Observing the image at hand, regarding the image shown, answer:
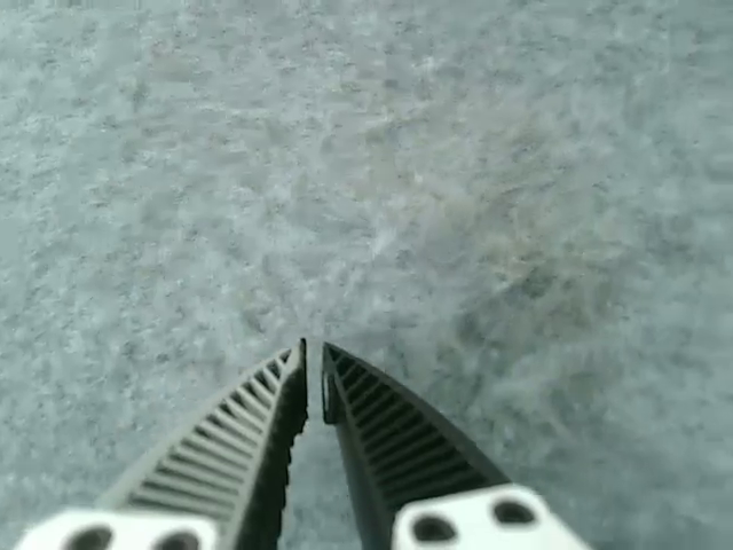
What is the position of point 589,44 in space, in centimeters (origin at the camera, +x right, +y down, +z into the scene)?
(7.6, -8.0, 17.7)

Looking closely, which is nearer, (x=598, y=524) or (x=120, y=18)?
(x=598, y=524)

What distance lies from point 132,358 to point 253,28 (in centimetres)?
12.1

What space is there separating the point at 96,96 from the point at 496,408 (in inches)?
6.59

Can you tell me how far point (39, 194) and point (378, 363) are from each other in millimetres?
124

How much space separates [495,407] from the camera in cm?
14.2

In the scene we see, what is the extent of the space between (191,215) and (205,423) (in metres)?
0.08

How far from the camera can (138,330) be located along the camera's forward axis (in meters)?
0.15

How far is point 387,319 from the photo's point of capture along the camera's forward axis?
0.15 m

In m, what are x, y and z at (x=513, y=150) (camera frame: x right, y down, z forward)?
(0.048, -0.041, 0.166)

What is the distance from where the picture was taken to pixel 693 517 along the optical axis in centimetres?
13.2

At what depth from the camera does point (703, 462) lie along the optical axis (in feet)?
0.44

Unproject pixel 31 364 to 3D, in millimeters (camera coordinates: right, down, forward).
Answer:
(-98, 25, 152)

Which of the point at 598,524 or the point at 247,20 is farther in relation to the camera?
the point at 247,20

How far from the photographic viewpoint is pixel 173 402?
14.7 cm

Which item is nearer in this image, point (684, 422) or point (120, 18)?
point (684, 422)

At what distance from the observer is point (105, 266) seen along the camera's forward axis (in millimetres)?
160

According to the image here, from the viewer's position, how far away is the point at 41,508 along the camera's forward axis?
0.459 feet

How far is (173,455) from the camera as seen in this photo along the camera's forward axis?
0.09 meters

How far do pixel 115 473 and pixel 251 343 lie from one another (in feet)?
0.16

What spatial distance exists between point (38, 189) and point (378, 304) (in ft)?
0.39
